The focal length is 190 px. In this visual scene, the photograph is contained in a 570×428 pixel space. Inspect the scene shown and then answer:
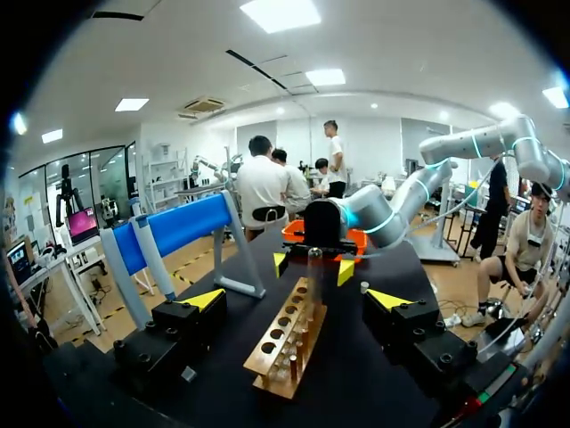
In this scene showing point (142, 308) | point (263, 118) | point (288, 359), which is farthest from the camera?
point (263, 118)

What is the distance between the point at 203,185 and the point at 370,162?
4.267 metres

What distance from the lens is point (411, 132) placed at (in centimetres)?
414.5

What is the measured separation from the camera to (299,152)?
5.409 meters

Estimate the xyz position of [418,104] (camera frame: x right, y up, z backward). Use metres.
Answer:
(2.643, 2.534, -2.800)

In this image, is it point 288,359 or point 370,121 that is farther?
point 370,121

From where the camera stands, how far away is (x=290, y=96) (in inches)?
134.07

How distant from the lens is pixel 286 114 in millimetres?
4712

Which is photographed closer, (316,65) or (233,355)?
(233,355)

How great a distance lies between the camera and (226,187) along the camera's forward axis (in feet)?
9.610

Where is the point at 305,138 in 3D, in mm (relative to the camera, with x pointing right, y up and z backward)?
(341, 2507, -5211)

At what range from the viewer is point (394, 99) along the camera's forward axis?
2856mm

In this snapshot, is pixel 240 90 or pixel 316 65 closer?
pixel 316 65

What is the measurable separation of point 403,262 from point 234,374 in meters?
0.614

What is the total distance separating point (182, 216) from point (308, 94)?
13.232ft

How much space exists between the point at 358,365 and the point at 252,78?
353.4 cm

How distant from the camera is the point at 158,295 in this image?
141.3cm

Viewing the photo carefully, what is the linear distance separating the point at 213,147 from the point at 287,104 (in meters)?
3.003

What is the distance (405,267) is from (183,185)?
526.5 cm

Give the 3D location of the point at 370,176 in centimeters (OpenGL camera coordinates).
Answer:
(215.1, 130.2, -491.2)

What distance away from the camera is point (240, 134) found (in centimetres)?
593.4

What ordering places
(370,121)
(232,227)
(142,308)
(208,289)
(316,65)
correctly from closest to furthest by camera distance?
(142,308) < (232,227) < (208,289) < (316,65) < (370,121)

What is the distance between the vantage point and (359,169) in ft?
16.268
